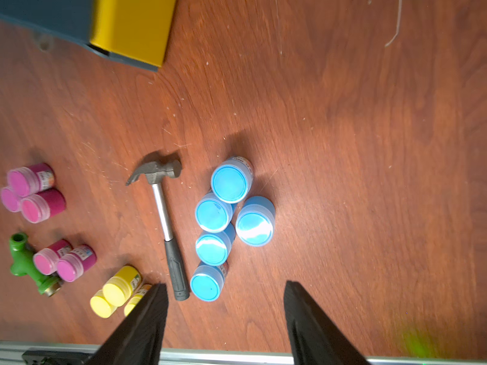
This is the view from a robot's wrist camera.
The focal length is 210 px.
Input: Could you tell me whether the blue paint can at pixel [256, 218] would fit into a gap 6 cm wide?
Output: yep
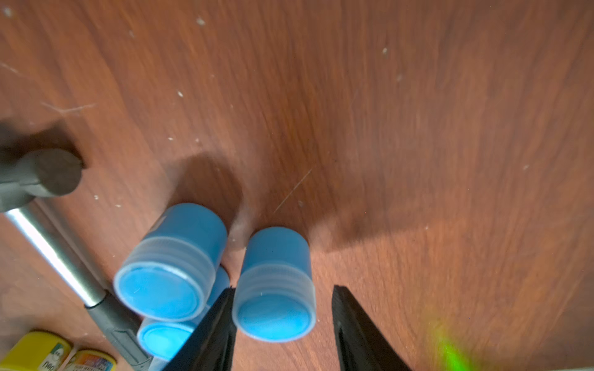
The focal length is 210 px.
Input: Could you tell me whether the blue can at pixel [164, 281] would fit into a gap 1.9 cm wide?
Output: nope
